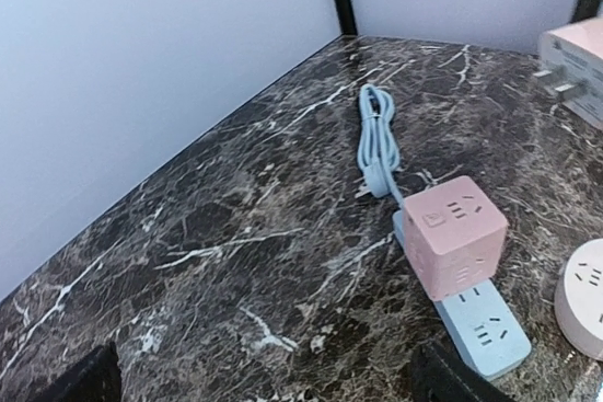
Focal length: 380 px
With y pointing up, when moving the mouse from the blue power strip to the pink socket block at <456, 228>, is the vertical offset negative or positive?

positive

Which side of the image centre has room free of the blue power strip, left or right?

left

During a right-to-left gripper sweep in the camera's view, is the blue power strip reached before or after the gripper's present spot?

before

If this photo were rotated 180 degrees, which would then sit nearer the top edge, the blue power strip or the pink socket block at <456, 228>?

the blue power strip

